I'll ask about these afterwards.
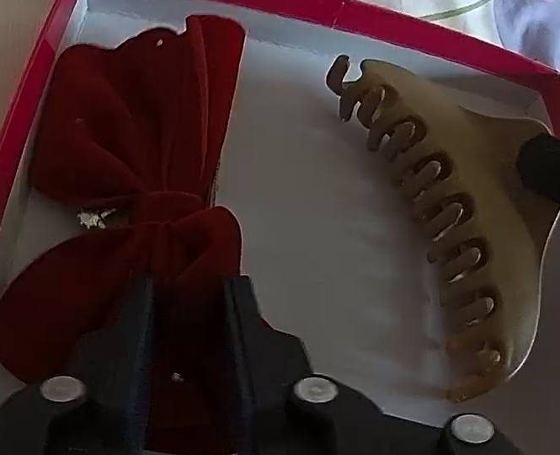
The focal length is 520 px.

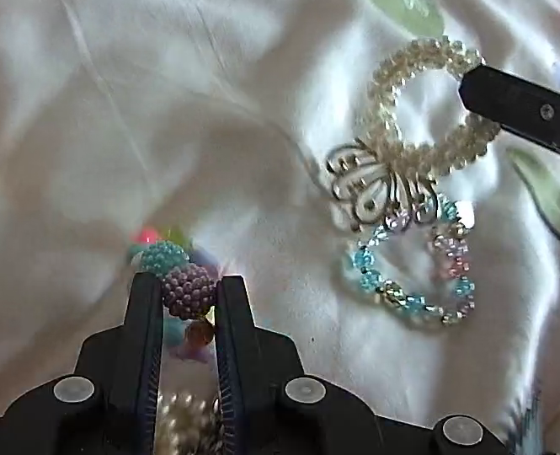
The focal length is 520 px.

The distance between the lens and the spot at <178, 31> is 21.7 centimeters.
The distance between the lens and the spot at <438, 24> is 28.8 centimeters.
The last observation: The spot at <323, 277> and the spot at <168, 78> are 10.3 centimeters apart.
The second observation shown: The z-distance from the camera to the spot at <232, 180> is 19.7 centimeters.
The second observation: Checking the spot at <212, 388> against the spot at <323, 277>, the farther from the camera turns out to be the spot at <323, 277>.
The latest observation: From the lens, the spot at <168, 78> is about 20.6 centimeters away.
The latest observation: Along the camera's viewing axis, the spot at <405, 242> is 21.7 centimeters out.
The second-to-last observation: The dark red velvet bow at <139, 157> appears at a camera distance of 13.9 centimeters.
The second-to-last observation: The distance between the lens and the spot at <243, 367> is 8.8 centimeters.
